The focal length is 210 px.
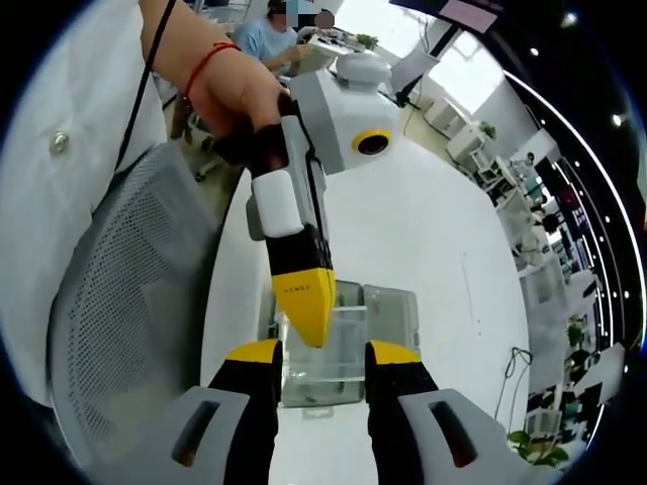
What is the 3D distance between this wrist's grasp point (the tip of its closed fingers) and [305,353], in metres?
0.156

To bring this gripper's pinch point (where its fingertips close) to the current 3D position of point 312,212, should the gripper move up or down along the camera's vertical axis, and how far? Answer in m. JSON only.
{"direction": "up", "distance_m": 0.080}

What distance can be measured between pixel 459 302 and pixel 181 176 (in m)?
0.577

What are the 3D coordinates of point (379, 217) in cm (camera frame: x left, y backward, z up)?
(-11.4, -43.0, 6.1)

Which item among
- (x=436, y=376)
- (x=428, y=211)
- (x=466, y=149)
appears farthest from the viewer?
(x=466, y=149)

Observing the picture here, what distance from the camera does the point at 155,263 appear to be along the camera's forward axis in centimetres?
18.0

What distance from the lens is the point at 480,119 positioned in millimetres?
3505

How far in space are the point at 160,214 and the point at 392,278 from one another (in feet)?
1.207

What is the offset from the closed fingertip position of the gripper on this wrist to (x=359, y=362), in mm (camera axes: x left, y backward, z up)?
(-41, -121, -87)

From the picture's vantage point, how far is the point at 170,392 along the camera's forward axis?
5.97 inches

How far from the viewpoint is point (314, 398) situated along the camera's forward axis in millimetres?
219

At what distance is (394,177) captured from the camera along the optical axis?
53.1 cm

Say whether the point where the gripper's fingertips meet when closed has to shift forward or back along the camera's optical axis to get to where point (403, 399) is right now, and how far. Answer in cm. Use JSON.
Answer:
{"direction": "back", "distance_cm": 7.2}

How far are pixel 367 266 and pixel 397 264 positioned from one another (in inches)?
2.90

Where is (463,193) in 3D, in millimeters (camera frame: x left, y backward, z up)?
(-582, -738, 226)

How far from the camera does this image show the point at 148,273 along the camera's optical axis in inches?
6.72

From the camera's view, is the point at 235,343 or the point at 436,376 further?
the point at 436,376

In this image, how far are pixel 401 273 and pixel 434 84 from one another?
17.056ft

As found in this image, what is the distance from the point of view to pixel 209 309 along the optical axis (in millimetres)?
234

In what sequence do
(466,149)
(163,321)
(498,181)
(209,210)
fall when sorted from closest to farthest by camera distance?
(163,321), (209,210), (498,181), (466,149)

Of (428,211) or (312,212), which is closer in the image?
(312,212)

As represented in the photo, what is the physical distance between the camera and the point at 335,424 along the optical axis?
22.2cm

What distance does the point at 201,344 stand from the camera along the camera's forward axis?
21.7 cm

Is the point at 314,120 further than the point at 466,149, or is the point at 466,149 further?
the point at 466,149

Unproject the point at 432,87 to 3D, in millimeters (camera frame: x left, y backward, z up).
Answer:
(-2409, -3318, 3576)

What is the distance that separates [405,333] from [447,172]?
2.455 ft

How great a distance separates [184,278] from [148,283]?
0.059 metres
